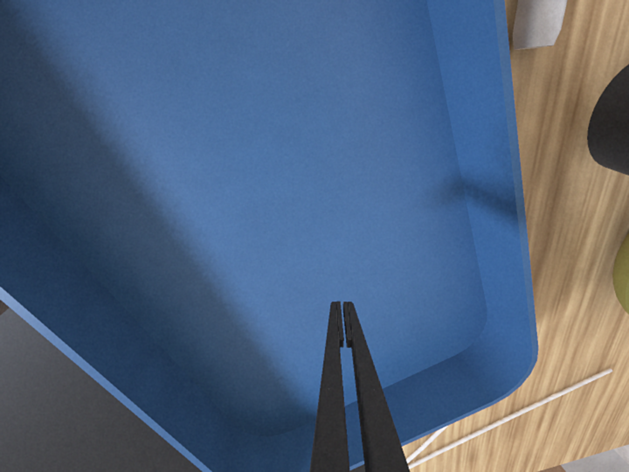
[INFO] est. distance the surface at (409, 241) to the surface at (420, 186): 1.3 inches.
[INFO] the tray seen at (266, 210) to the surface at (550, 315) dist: 9.1 inches.
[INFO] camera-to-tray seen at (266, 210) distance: 6.2 inches.
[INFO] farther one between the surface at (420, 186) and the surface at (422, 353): The surface at (422, 353).
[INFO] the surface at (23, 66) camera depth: 4.6 inches.
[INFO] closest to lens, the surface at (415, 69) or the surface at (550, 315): The surface at (415, 69).
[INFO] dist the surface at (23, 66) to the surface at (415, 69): 6.3 inches.
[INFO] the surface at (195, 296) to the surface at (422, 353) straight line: 6.3 inches.
